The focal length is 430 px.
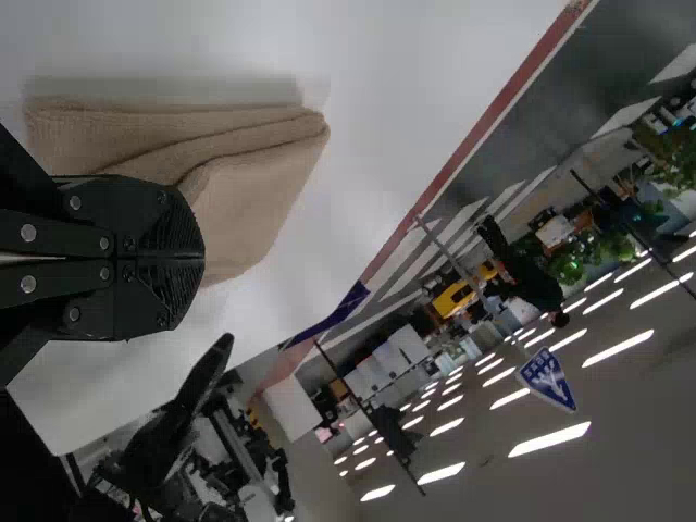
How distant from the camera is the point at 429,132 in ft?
1.77

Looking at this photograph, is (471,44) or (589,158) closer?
(471,44)

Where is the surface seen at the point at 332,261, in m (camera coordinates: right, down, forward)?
(-0.026, 0.008, 0.734)

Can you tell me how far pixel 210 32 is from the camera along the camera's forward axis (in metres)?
0.25

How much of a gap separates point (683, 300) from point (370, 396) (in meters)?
5.73

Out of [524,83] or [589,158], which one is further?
[589,158]

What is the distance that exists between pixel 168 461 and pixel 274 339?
18.23 inches

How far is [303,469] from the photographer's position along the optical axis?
711.6cm

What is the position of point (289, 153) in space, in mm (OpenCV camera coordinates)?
(-51, -91, 378)

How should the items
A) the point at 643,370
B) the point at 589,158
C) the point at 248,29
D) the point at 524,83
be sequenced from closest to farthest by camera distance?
the point at 248,29 → the point at 524,83 → the point at 643,370 → the point at 589,158

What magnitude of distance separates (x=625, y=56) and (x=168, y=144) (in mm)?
4686

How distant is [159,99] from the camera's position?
266 millimetres

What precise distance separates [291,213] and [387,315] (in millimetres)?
8002

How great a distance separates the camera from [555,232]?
869.1 cm

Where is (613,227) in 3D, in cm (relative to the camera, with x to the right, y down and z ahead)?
(695.9, -75.7, 1105.4)

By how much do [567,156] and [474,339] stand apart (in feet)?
18.23

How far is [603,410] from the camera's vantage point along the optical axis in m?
5.00

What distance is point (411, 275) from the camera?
654.2 centimetres

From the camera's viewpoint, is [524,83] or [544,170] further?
[544,170]

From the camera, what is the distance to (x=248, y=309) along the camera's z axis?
0.68 metres

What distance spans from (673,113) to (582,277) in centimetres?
491.7

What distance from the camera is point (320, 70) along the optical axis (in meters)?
0.33

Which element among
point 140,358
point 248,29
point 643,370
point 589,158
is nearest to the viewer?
point 248,29
